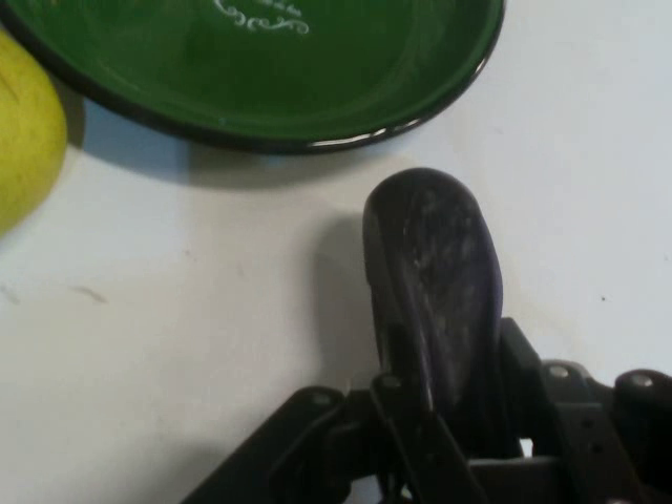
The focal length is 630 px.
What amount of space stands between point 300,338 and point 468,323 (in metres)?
0.079

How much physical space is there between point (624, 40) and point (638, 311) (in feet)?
0.523

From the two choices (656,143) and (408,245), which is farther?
(656,143)

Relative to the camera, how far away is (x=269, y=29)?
0.915 ft

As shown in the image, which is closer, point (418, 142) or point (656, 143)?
point (418, 142)

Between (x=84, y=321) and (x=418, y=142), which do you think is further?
(x=418, y=142)

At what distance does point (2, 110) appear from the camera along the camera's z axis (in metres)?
0.177

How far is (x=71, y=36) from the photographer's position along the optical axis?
0.779 feet

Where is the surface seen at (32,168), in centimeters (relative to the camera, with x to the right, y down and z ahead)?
(-8.9, -2.4, 18.8)

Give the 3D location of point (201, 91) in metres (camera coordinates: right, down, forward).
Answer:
(-0.054, -0.064, 0.255)

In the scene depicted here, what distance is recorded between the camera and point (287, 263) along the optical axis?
24.2 cm

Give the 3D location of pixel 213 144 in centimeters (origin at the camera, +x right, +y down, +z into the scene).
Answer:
(-4.3, -3.7, 22.2)

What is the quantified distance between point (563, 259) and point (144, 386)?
0.179 metres

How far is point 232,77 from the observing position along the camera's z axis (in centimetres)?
26.3

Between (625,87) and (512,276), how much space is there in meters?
0.139

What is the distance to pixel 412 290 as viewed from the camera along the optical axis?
17.4 cm

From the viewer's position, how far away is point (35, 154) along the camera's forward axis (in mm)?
188

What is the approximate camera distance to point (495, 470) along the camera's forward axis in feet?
0.359

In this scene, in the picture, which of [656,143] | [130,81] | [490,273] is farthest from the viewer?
[656,143]

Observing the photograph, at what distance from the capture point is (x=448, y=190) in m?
0.196

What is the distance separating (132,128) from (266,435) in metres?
0.164

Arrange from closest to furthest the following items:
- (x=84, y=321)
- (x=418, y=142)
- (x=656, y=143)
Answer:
(x=84, y=321)
(x=418, y=142)
(x=656, y=143)

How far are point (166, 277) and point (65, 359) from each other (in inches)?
1.66
